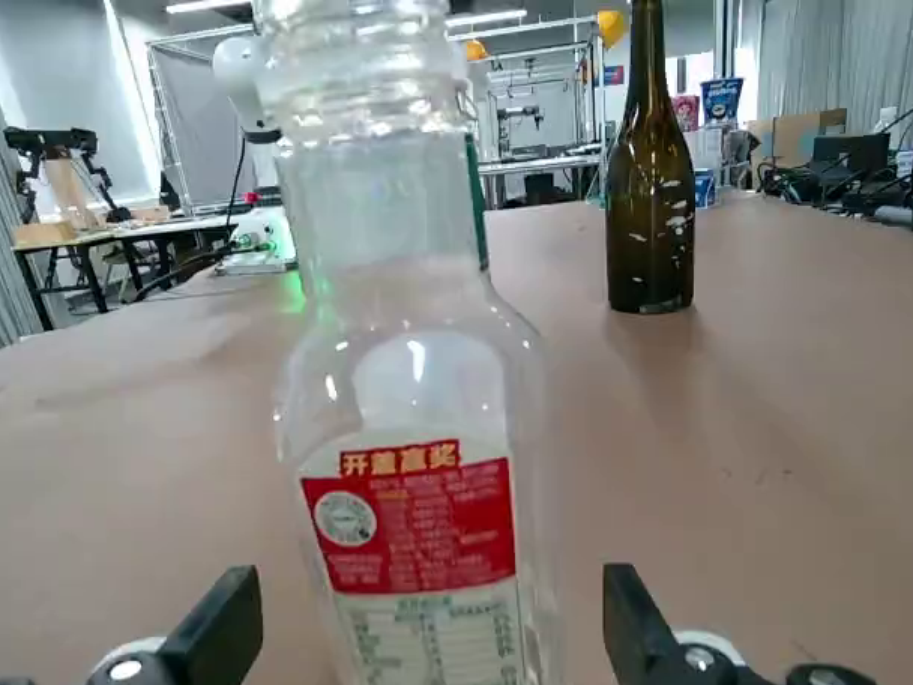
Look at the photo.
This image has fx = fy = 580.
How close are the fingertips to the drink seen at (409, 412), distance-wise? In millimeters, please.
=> About 66mm straight-line.
